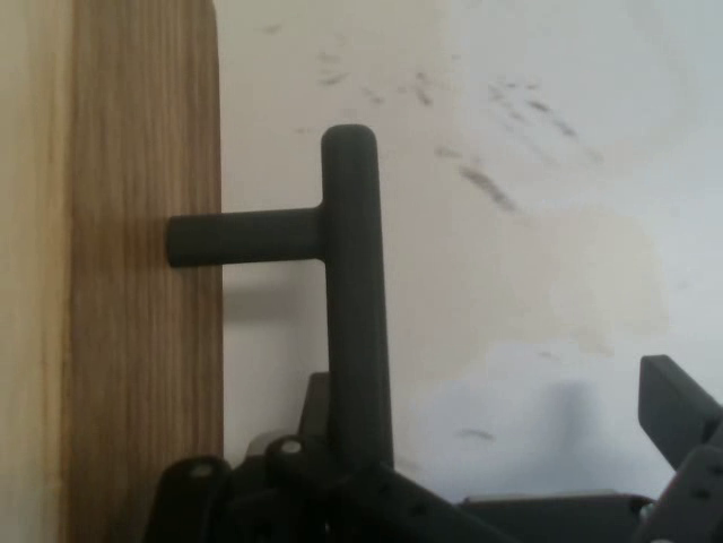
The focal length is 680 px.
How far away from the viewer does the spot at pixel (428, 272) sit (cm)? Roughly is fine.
Approx. 24 centimetres.

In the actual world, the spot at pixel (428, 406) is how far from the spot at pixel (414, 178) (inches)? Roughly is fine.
Approx. 3 inches.

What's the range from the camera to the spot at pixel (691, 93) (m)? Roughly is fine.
Approx. 0.24 metres.

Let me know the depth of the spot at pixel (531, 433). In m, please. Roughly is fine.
Approx. 0.23 metres.

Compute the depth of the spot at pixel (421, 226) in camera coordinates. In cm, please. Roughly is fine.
Approx. 24 centimetres.

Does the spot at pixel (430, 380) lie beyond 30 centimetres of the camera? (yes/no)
No.

